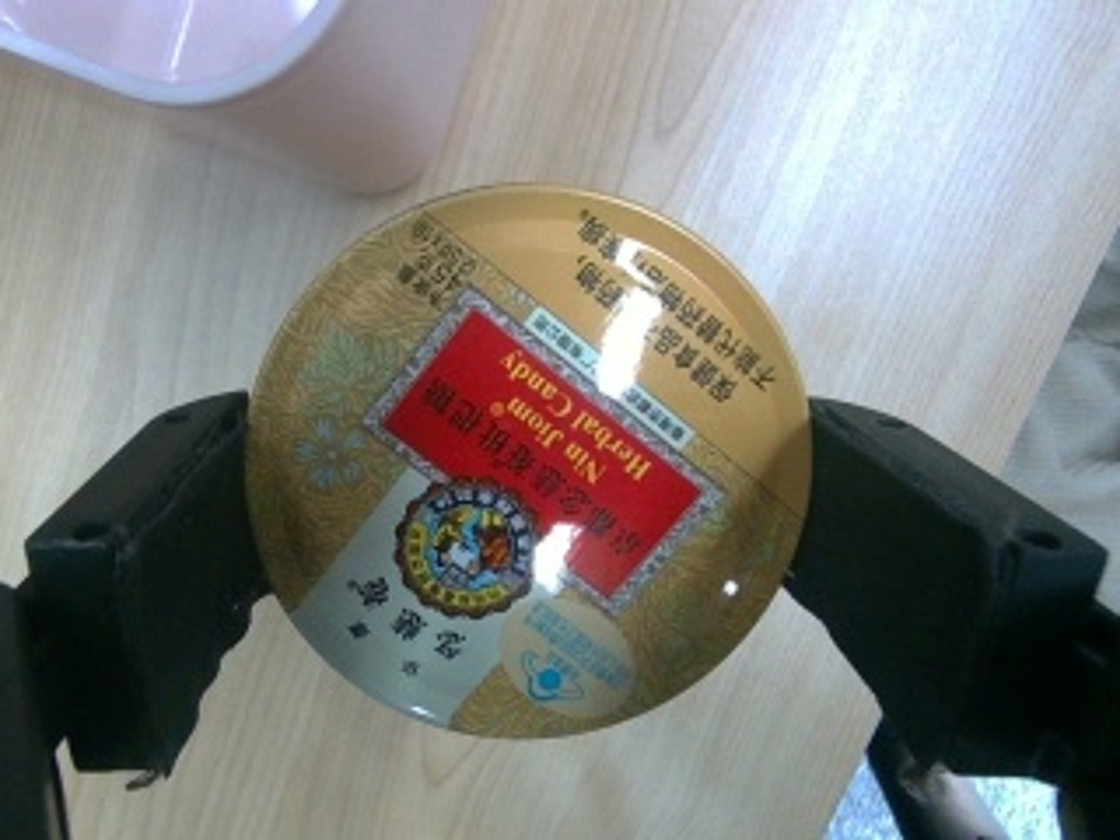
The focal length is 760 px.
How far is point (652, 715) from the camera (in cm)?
24.2
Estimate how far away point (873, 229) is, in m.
0.213
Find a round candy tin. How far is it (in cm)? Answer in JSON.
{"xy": [530, 456], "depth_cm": 8.8}
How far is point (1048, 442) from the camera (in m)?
0.260
